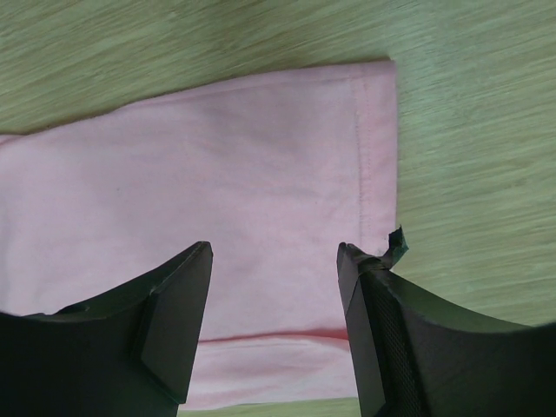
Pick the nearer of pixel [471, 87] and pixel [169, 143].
Pixel [471, 87].

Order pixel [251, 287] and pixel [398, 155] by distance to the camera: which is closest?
Pixel [398, 155].

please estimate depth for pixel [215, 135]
7.8 inches.

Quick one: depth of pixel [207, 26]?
6.6 inches.

